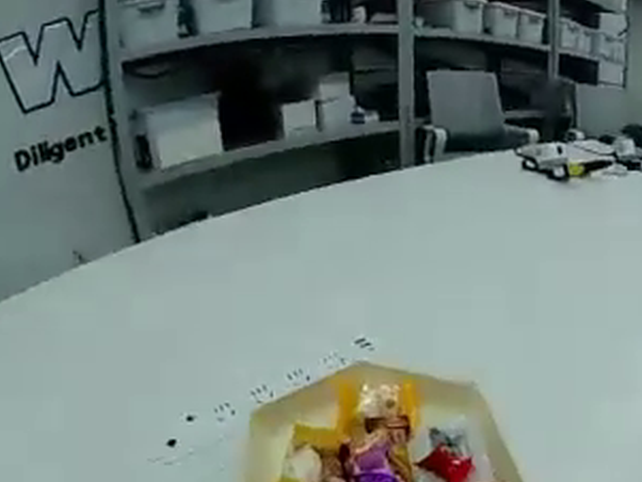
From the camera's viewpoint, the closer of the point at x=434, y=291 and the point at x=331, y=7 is the point at x=434, y=291.
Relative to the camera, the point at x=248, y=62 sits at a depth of two hundred forty-eight centimetres.
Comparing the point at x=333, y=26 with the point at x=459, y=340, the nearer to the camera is the point at x=459, y=340.
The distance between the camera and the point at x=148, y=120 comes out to one hundred ninety-three centimetres.
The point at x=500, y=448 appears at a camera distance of twenty-eight centimetres.
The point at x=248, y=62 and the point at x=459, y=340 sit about two hundred forty centimetres from each other.
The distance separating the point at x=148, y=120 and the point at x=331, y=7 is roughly one hundred thirty-eight centimetres.
